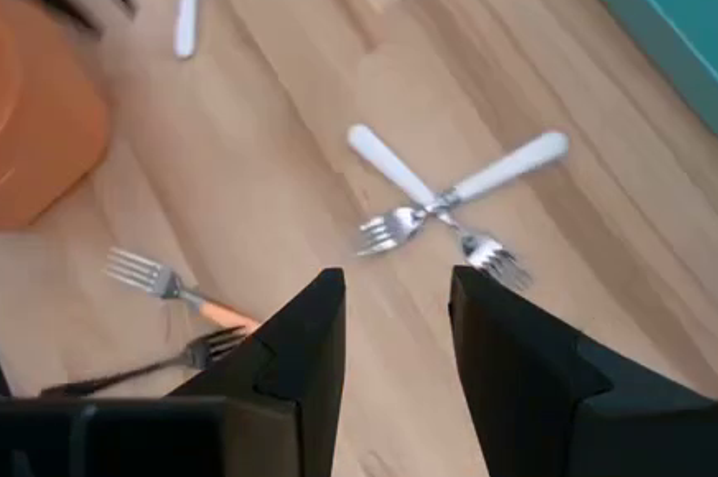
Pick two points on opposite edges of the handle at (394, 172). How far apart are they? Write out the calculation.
Physical size ≈ 8.2 cm
Edge pixels: (350, 128), (427, 205)
Size in pixels = √((427 − 350)² + (205 − 128)²) = 109 px
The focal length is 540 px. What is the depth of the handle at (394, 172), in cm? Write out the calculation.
Depth = focal length × physical size / size in pixels = 540 × 8.2 / 109 = 40.6 cm
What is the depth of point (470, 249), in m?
0.373
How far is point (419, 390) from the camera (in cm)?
37.0
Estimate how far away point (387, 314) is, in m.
0.382
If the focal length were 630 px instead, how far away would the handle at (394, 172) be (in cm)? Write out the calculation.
Depth = focal length × physical size / size in pixels = 630 × 8.2 / 109 = 47.4 cm
